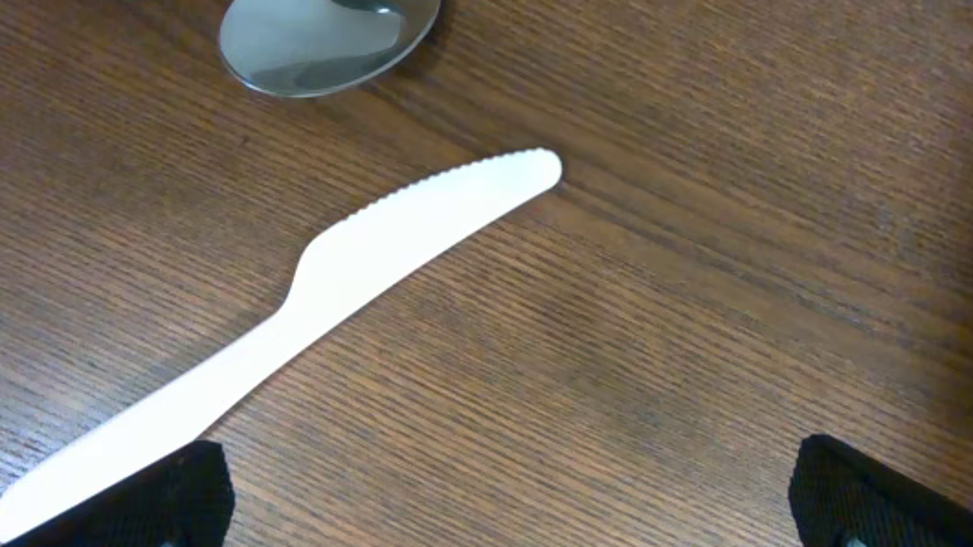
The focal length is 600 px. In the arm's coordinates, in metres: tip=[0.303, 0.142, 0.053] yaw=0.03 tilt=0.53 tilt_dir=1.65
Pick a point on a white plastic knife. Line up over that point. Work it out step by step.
White plastic knife: pixel (386, 241)
Spot straight below the gripper: (519, 403)
Offset right in the picture ≈ -0.037 m
Offset up in the picture ≈ 0.043 m
Picture right, in the arm's axes = (cos(yaw), sin(yaw)) = (cos(0.03), sin(0.03)) = (1.000, 0.030)
Picture up, in the arm's axes = (-sin(yaw), cos(yaw)) = (-0.030, 1.000)
Move = offset right · picture right + offset up · picture up = -0.037 · (1.000, 0.030) + 0.043 · (-0.030, 1.000) = (-0.038, 0.042) m
New position = tip + move = (0.303, 0.142) + (-0.038, 0.042) = (0.265, 0.184) m
Distance to move = √((-0.038)² + 0.042²) = 0.057 m
Already lined up (within 0.02 m)? 0.057 ≥ 0.02, so no
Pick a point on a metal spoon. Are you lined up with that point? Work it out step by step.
Metal spoon: pixel (327, 19)
Spot straight below the gripper: (519, 403)
Offset right in the picture ≈ -0.049 m
Offset up in the picture ≈ 0.098 m
Picture right, in the arm's axes = (cos(yaw), sin(yaw)) = (cos(0.03), sin(0.03)) = (1.000, 0.030)
Picture up, in the arm's axes = (-sin(yaw), cos(yaw)) = (-0.030, 1.000)
Move = offset right · picture right + offset up · picture up = -0.049 · (1.000, 0.030) + 0.098 · (-0.030, 1.000) = (-0.052, 0.097) m
New position = tip + move = (0.303, 0.142) + (-0.052, 0.097) = (0.251, 0.239) m
Distance to move = √((-0.052)² + 0.097²) = 0.110 m
Lined up (within 0.02 m)? 0.110 ≥ 0.02, so no
